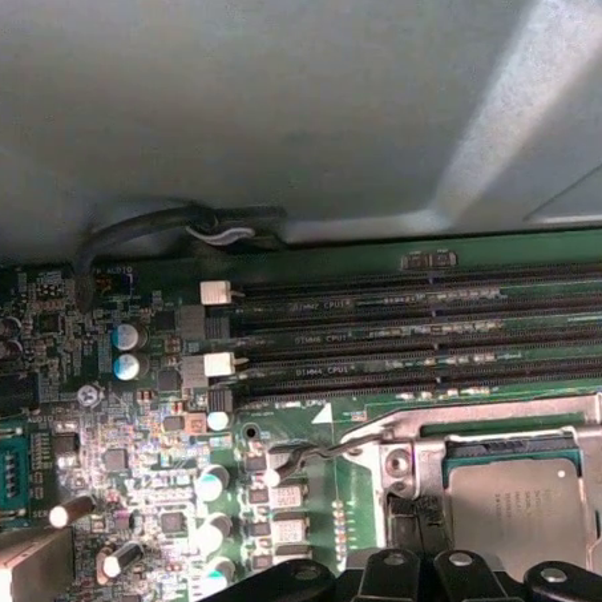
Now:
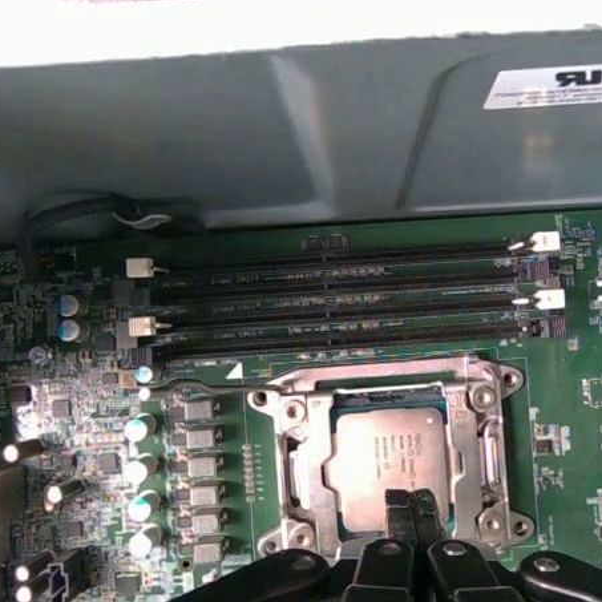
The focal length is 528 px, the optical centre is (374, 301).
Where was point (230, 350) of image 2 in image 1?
[317, 389]
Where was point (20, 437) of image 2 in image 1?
[67, 494]
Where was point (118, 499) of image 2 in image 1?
[184, 567]
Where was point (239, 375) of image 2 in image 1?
[328, 419]
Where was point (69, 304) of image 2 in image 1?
[127, 336]
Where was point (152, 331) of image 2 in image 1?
[231, 369]
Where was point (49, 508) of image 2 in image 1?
[103, 580]
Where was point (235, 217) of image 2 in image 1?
[324, 230]
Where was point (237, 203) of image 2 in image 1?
[334, 214]
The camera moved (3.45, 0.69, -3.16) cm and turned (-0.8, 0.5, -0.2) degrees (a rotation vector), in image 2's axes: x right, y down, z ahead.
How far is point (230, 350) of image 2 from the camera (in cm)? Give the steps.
Match in image 1: (317, 389)
Lens distortion: small
Corrected for the turn = (317, 389) rotated by (0.8, -0.5, 0.2) degrees = (312, 381)
Shift in x = 312 - 230 = 82 px
Pixels from centre = 312 - 374 = -62 px
Depth = (focal length · move right - pixels from centre · move ahead) / shift = (528 · 3.45 - (-62) · (-3.16)) / 82 = (1821.6 - 195.92) / 82 = 1625.68 / 82 = 19.8 cm
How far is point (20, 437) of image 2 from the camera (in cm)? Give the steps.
Match in image 1: (67, 494)
Lens distortion: small
Corrected for the turn = (67, 494) rotated by (0.8, -0.5, 0.2) degrees = (62, 486)
Shift in y = 486 - 437 = 49 px
Pixels from centre = 486 - 301 = 185 px
Depth = (focal length · move down - pixels from centre · move ahead) / shift = (528 · 0.69 - 185 · (-3.16)) / 49 = (364.32 - (-584.6)) / 49 = 948.92 / 49 = 19.4 cm
